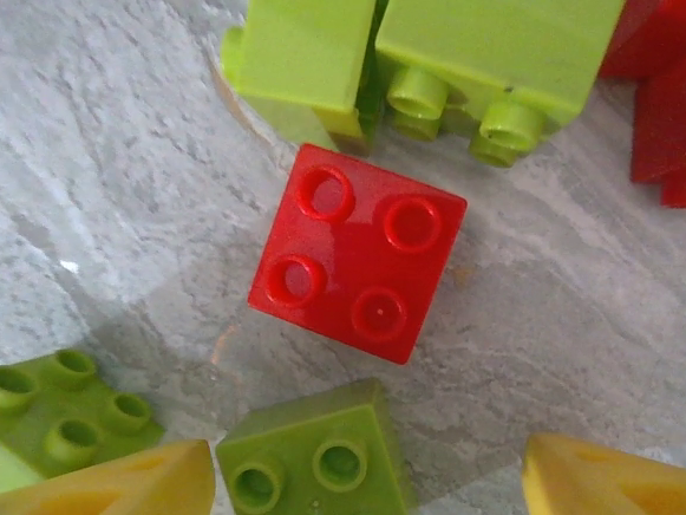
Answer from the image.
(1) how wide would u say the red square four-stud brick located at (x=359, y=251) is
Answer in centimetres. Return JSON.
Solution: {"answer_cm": 3}
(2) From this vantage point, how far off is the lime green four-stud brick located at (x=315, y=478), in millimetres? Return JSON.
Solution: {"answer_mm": 84}
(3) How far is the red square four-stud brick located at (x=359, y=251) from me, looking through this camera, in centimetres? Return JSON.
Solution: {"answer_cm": 8}
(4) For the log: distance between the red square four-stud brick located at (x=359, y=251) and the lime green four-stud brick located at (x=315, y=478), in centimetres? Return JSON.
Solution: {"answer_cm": 4}
